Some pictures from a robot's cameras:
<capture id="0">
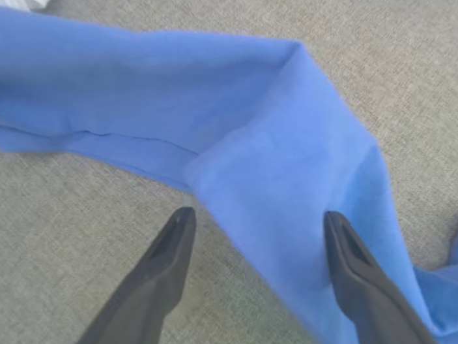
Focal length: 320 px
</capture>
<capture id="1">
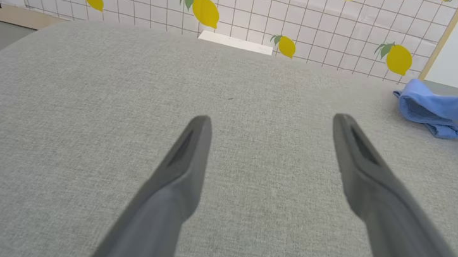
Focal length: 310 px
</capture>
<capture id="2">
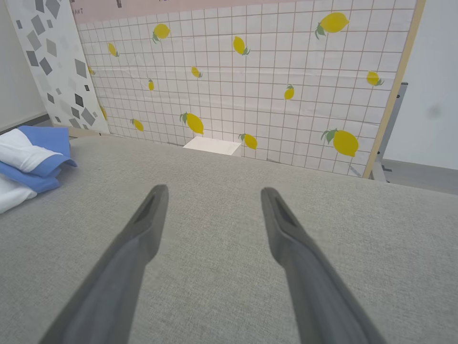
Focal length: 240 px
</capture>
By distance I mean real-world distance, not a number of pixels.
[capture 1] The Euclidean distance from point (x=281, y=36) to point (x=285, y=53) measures 0.052 m.
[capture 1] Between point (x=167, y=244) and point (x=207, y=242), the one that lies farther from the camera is point (x=207, y=242).
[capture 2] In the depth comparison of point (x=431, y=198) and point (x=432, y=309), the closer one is point (x=432, y=309).
